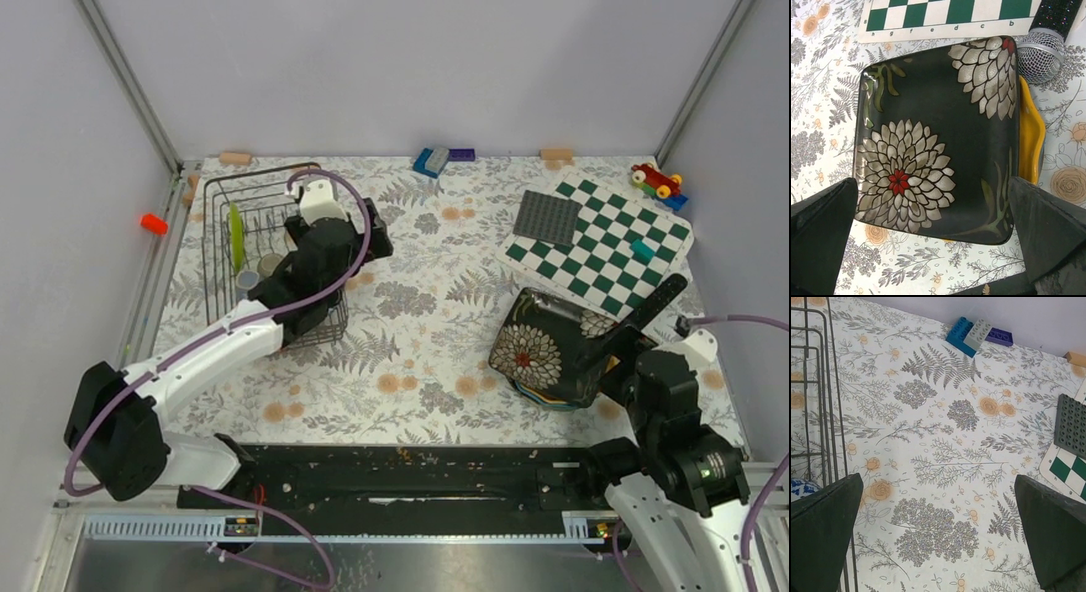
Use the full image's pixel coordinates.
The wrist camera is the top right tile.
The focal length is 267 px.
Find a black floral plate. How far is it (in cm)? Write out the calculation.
Pixel: (935, 136)
Opposite edges: (932, 237), (941, 47)
Size in the image = √((941 − 932)² + (237 − 47)²) = 190 px
Actual size ≈ 19.3 cm
Distance from the camera = focal length × actual size / size in the image = 267 × 19.3 / 190 = 27.1 cm
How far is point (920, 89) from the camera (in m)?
0.301
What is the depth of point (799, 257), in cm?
8.7
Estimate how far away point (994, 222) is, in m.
0.233
